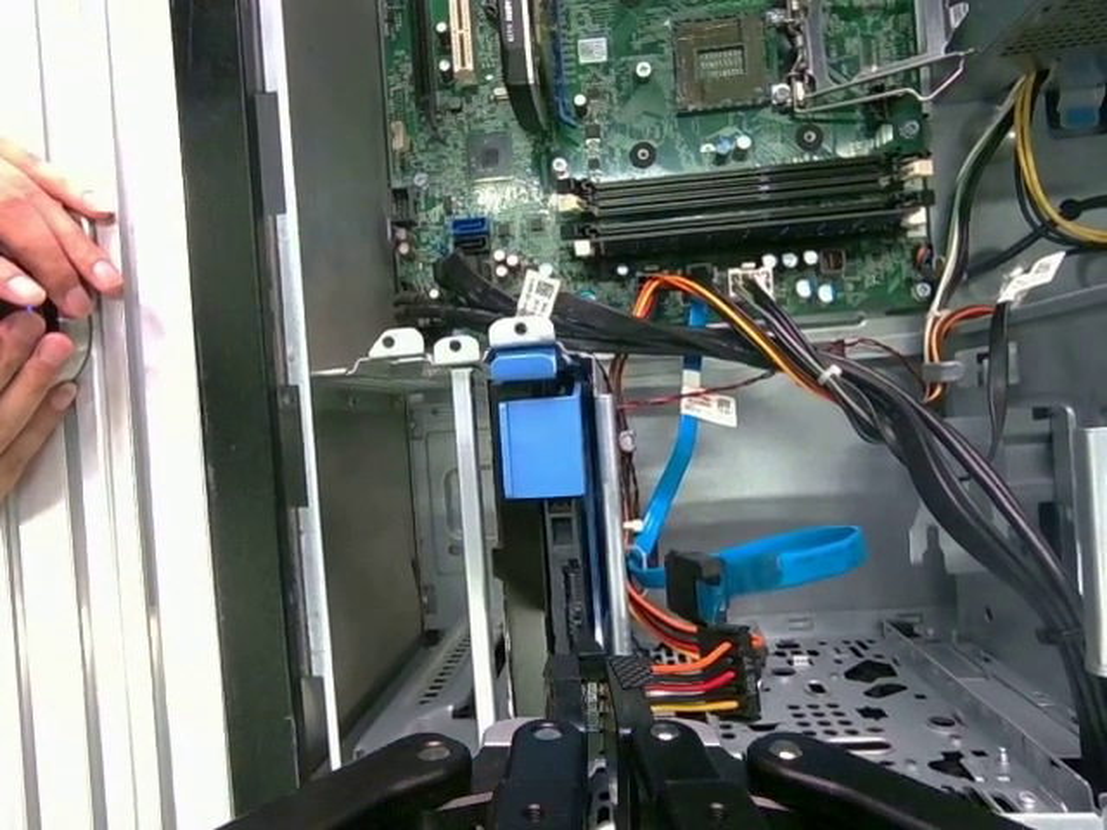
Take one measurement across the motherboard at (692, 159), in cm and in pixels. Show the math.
True size ≈ 24.2 cm
Opposite edges: (391, 159), (927, 159)
Size in the image = 927 - 391 = 536 px
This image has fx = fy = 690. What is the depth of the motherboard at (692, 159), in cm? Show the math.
Distance = focal length × true size / size in the image = 690 × 24.2 / 536 = 31.2 cm
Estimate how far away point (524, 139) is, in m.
0.322
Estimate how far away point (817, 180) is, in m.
0.302
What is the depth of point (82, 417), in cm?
36.8
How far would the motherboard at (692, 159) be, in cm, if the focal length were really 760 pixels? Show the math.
Distance = focal length × true size / size in the image = 760 × 24.2 / 536 = 34.3 cm
